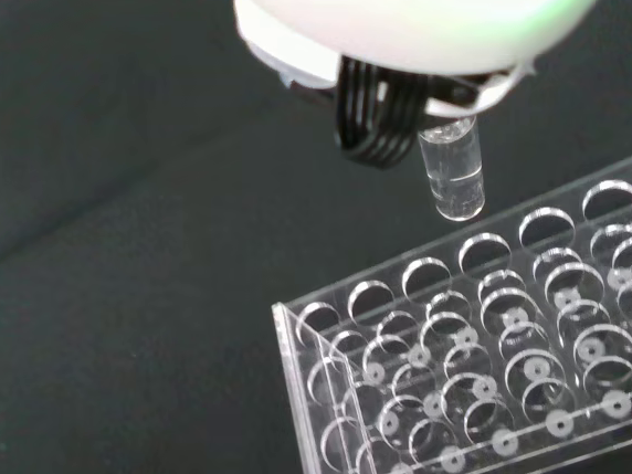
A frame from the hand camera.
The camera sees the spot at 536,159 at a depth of 34.4 centimeters.
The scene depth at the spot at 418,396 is 30.9 centimeters.
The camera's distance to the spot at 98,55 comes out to 54.8 centimeters.
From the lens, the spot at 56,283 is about 45.2 centimeters away.
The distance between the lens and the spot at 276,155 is 42.1 centimeters.
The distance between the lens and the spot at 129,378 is 39.1 centimeters.
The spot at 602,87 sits 34.7 centimeters from the camera.
